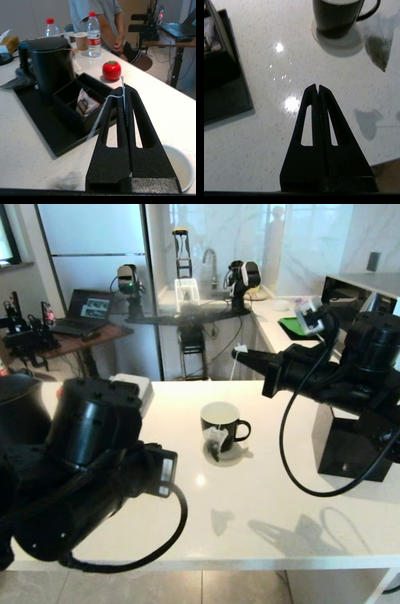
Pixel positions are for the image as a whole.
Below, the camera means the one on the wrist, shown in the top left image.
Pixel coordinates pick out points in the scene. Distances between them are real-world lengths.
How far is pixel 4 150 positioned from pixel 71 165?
7.12 inches

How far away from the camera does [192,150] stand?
40.5 centimetres

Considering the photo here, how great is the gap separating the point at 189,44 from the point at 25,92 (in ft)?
3.469

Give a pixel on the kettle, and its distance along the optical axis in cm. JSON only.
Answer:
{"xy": [51, 65], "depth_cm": 51.2}

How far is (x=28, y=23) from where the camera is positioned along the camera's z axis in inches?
80.03

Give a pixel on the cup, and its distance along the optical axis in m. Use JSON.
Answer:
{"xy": [179, 165], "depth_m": 0.294}

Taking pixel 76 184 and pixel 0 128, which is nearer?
pixel 76 184

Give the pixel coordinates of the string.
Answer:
(123, 95)

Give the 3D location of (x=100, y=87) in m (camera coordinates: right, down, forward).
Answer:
(0.010, -0.030, 0.512)

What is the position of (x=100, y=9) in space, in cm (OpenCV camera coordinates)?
(1.8, -55.2, 110.0)

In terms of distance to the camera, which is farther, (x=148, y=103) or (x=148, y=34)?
(x=148, y=34)

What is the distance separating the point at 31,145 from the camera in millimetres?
459

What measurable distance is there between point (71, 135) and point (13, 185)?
0.162 metres

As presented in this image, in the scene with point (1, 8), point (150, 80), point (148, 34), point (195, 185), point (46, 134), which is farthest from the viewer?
point (1, 8)

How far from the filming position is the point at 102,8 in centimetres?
114.7

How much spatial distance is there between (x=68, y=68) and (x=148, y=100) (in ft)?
0.903

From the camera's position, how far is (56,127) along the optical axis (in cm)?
49.9

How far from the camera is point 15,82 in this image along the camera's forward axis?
2.334ft

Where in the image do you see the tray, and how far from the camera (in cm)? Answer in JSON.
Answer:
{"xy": [43, 124], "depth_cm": 51.3}

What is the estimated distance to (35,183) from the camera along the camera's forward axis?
1.229 ft

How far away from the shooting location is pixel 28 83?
711 millimetres
